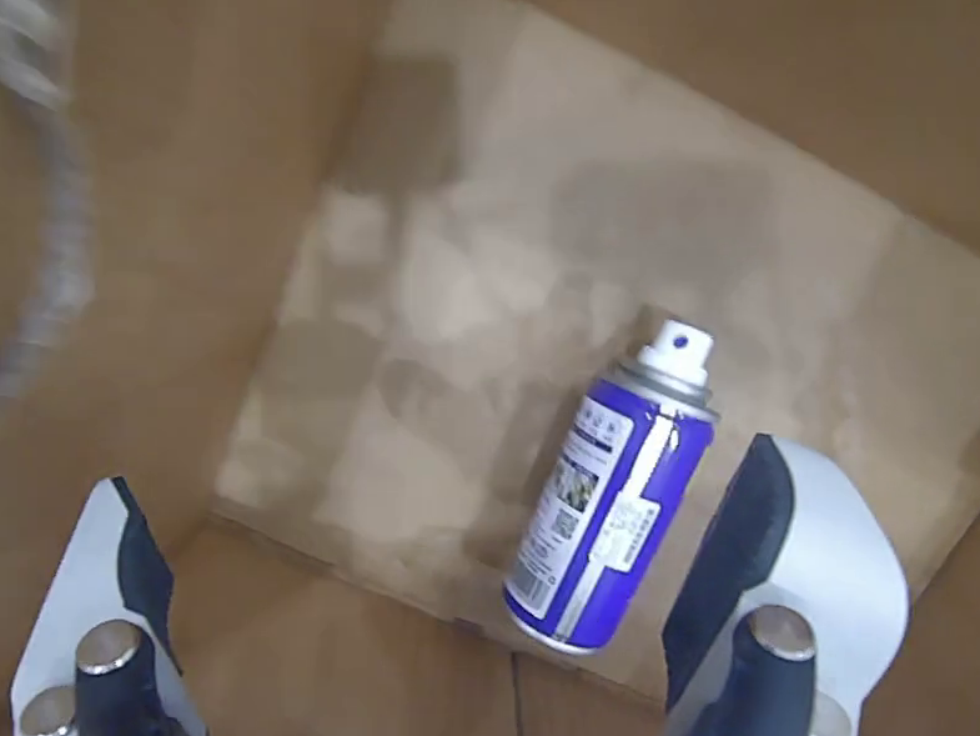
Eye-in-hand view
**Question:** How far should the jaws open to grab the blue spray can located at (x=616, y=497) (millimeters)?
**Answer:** ~42 mm

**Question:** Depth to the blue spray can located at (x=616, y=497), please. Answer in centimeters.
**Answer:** ~19.2 cm

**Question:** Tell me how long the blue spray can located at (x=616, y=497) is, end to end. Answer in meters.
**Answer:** ~0.117 m

